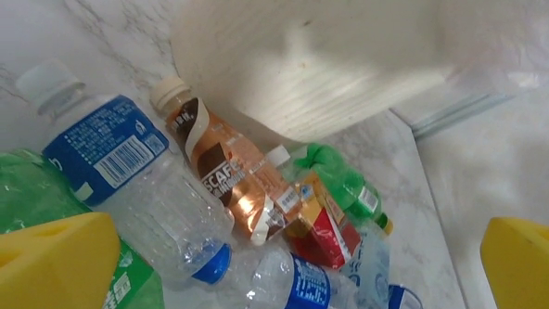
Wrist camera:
Input: Is the green bottle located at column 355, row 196 to the right of the fingers?
a. No
b. Yes
Output: b. Yes
Input: What horizontal direction, left or right, takes the green bottle to the blue label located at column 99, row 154 in this picture?
a. right
b. left
Output: b. left
Input: Select farther or closer: relative to the camera, which way must the blue label move to reach the green bottle?
a. farther
b. closer
Output: a. farther
